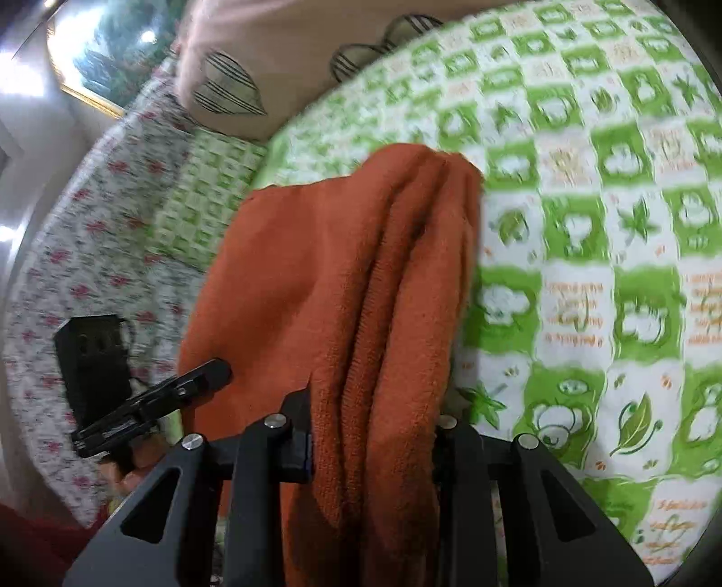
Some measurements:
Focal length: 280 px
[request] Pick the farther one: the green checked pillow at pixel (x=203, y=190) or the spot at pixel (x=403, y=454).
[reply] The green checked pillow at pixel (x=203, y=190)
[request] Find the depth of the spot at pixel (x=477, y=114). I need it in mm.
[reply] Approximately 161 millimeters
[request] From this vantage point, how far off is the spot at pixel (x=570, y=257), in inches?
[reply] Approximately 4.3 inches
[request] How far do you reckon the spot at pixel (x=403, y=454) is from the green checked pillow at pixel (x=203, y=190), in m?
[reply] Approximately 0.676 meters
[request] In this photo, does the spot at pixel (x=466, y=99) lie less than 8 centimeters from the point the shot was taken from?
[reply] No
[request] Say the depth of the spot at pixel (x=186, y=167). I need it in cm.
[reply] Approximately 53.9 centimeters
